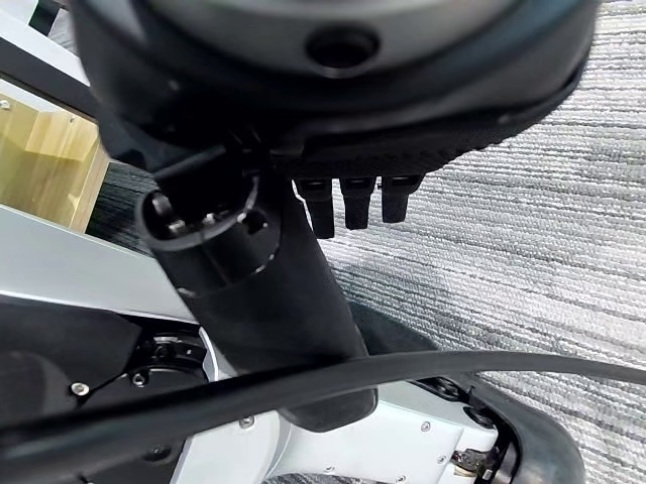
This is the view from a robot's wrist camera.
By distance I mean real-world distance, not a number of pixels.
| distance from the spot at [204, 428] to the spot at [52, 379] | 3.4 cm |
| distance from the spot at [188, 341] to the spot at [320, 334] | 6.3 cm |
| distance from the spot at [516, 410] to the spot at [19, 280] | 26.9 cm |
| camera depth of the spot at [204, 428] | 6.9 cm |
